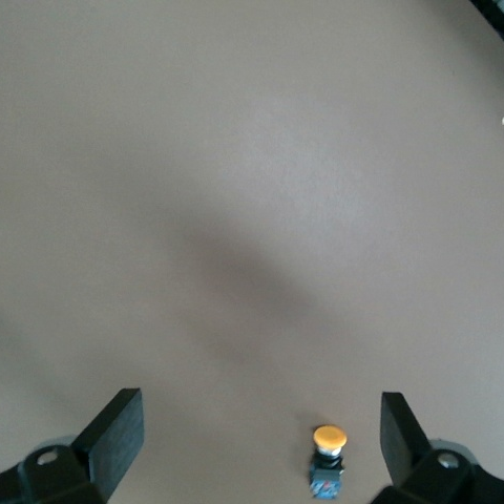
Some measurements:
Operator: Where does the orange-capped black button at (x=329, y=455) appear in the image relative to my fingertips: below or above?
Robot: below
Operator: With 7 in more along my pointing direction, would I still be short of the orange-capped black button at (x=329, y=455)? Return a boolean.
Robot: true
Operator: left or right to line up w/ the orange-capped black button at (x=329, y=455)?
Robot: right
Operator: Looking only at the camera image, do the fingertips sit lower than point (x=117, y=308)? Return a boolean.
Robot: true
